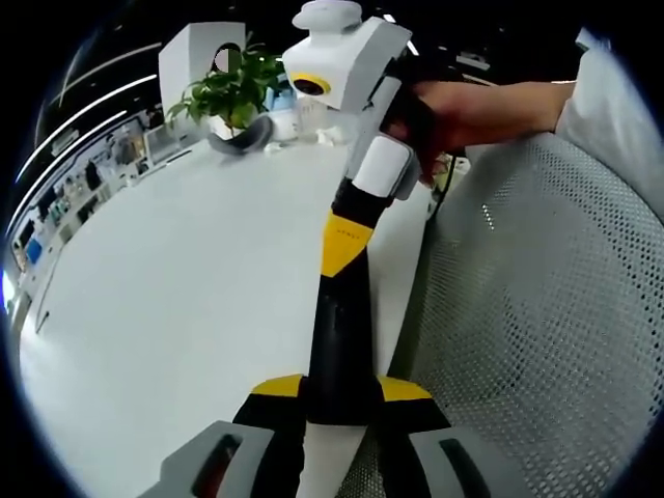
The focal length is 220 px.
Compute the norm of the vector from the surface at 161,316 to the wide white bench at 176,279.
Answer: About 4.6 cm.
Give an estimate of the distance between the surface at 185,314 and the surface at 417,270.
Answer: ~21.3 cm
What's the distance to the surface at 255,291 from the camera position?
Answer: Roughly 17.1 cm.
